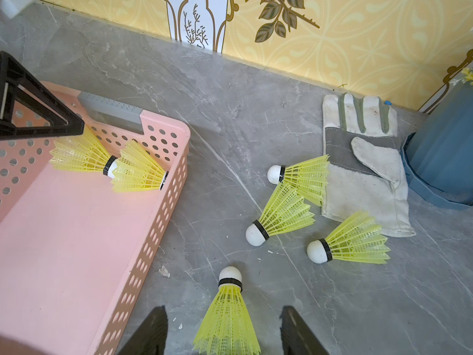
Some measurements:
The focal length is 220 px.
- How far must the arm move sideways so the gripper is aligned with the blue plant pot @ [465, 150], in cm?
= 31.0 to the right
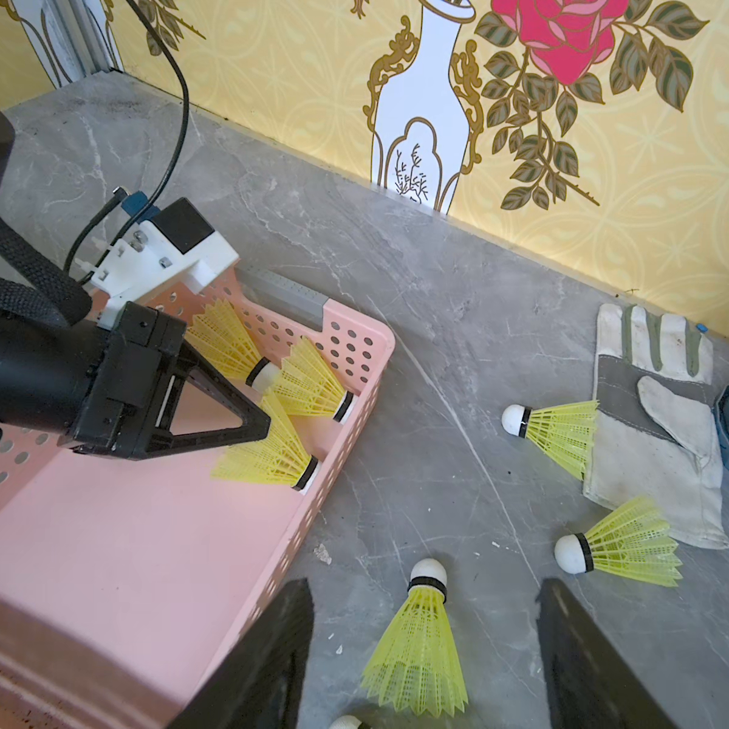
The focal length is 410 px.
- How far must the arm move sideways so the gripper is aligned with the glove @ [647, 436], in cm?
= 22.7 to the right
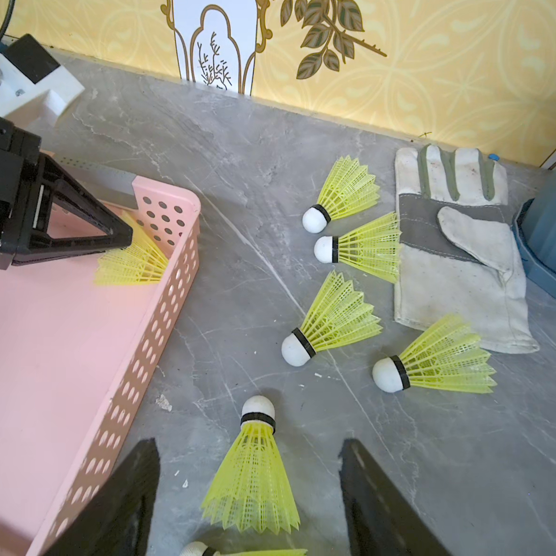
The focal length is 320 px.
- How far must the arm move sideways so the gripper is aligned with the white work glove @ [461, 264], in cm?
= 23.1 to the right
